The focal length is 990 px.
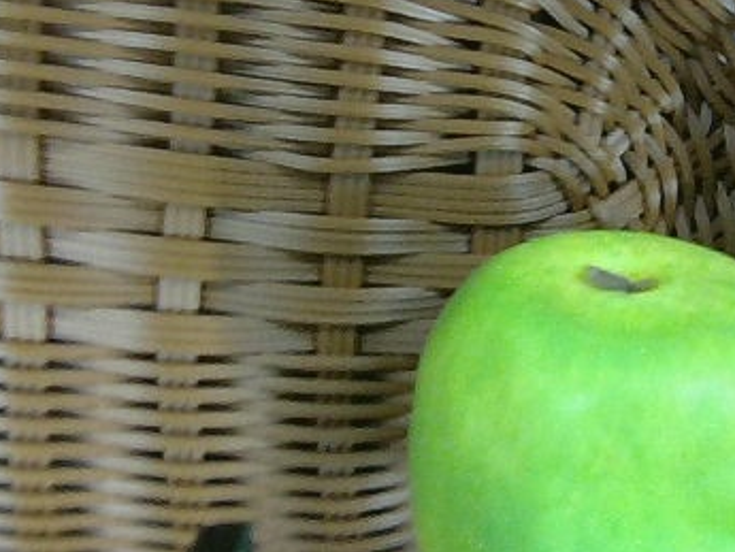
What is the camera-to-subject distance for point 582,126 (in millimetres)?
218

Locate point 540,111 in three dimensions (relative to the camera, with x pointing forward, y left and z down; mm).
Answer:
(216, -38, -36)

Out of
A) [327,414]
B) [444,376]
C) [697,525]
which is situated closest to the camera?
[697,525]

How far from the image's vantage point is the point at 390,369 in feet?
0.756

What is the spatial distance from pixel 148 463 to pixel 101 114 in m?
0.078

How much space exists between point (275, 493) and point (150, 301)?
5.3 cm

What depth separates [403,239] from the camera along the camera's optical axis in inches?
8.69

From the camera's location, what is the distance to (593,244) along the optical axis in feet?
0.629

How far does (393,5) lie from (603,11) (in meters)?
0.048

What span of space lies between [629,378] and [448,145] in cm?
7.5

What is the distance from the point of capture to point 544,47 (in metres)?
0.215

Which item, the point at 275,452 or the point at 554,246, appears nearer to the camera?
the point at 554,246

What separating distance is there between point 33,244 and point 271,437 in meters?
0.067

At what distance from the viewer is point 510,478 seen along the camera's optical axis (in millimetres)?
167

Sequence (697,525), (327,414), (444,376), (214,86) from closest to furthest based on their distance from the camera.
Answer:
1. (697,525)
2. (444,376)
3. (214,86)
4. (327,414)

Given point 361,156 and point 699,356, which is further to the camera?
point 361,156

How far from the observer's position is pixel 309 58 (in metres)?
0.211

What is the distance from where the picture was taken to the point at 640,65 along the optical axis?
0.219 meters

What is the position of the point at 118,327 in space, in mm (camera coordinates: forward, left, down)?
(221, 53, 11)

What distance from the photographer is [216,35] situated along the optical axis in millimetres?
208

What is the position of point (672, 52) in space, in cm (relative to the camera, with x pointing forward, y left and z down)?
(22.0, -7.0, -5.1)
